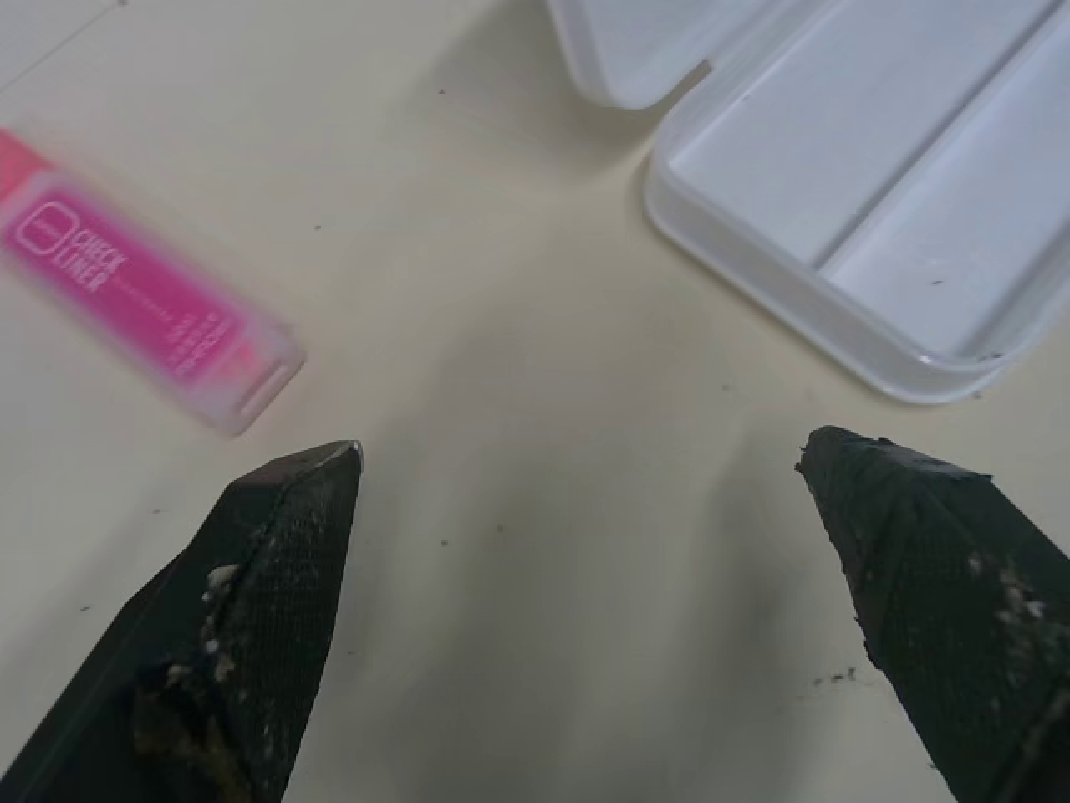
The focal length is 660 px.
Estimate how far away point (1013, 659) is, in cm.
6.0
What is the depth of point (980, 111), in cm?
15.2
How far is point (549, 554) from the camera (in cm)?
12.6
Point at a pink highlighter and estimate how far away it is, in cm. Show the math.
Location: (224, 358)
Opposite edges: (94, 329), (155, 241)
Apparent size = √((155 - 94)² + (329 - 241)²) = 107 px
Actual size ≈ 2.3 cm
Depth = focal length × actual size / apparent size = 660 × 2.3 / 107 = 14.2 cm
